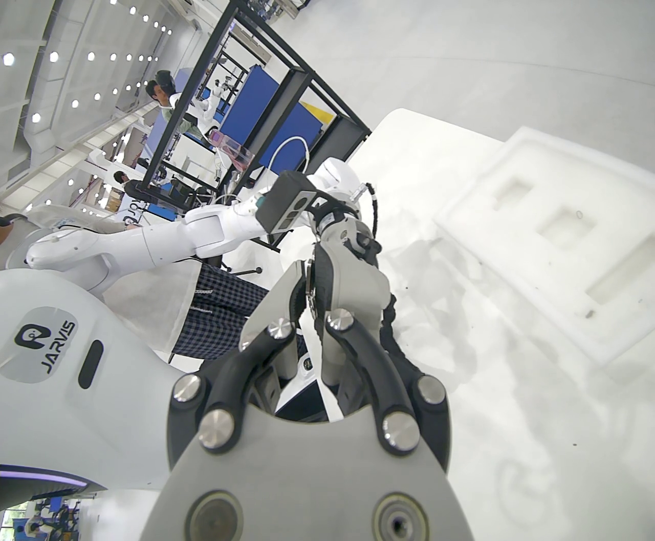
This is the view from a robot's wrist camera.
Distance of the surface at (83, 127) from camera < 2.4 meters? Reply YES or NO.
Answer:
NO
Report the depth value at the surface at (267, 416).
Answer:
roughly 0.062 meters
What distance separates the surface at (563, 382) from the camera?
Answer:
roughly 0.271 meters
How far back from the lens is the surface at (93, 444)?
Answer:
roughly 0.286 meters
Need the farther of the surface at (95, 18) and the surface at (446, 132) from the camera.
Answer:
the surface at (95, 18)
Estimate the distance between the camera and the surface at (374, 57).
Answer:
roughly 2.078 meters
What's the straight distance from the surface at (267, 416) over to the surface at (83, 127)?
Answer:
roughly 7.570 meters
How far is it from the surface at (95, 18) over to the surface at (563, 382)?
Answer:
roughly 6.756 meters
